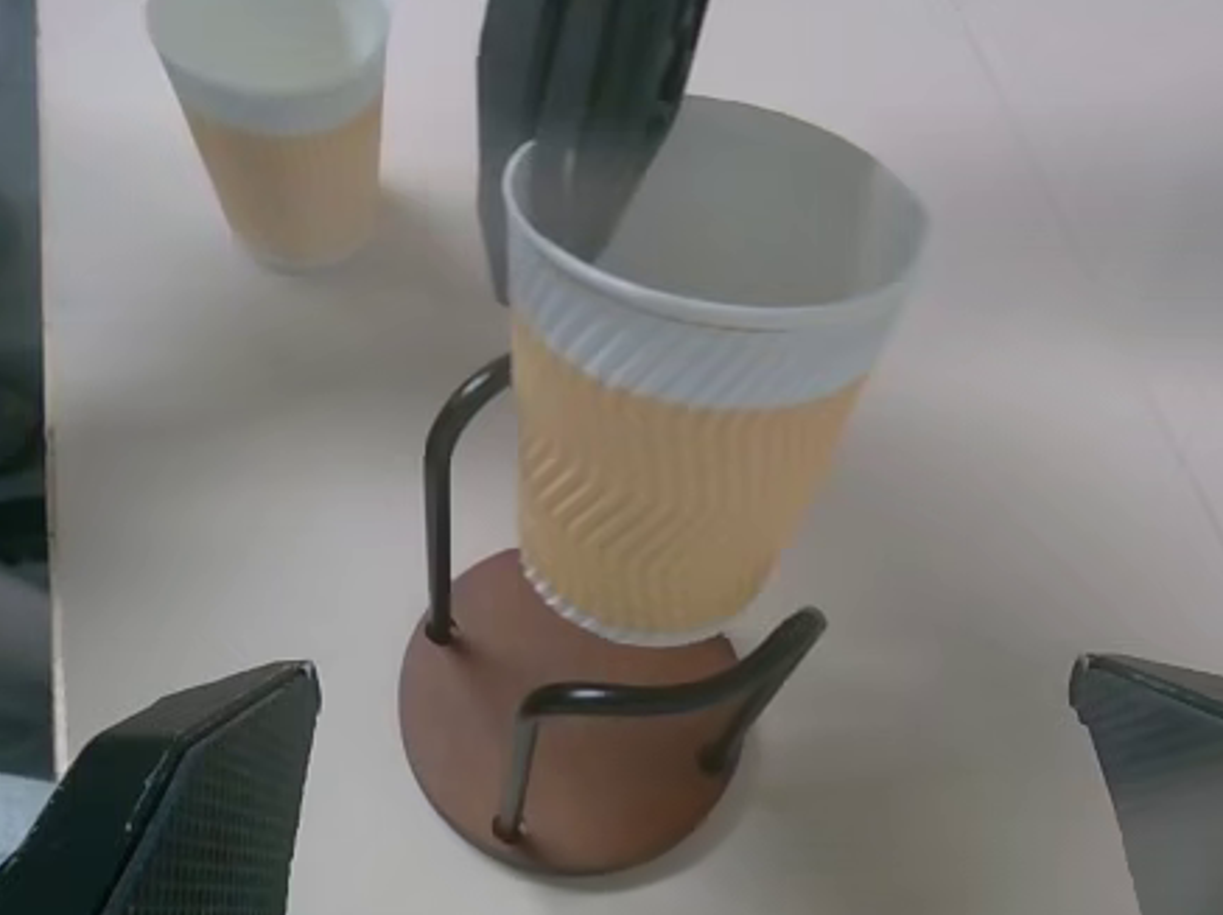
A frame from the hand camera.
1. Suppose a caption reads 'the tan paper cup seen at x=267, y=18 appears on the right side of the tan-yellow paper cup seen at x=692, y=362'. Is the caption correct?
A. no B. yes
A
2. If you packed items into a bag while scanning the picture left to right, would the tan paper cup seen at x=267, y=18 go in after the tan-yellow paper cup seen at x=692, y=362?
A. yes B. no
B
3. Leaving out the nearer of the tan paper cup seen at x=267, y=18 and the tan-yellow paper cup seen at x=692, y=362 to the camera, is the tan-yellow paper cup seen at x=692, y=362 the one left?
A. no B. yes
A
